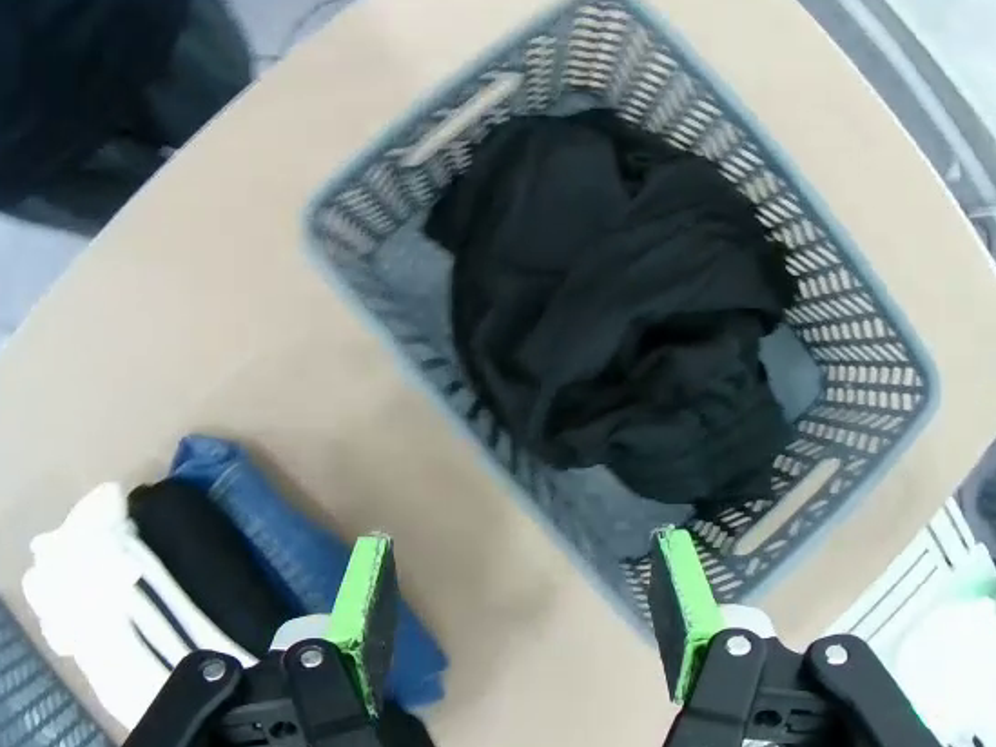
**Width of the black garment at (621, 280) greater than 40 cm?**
No

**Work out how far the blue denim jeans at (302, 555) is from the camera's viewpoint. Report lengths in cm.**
36.6 cm

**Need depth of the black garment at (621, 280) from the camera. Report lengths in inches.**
11.8 in

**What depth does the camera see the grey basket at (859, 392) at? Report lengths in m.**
0.393 m

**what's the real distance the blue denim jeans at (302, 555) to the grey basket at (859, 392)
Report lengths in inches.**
14.5 in

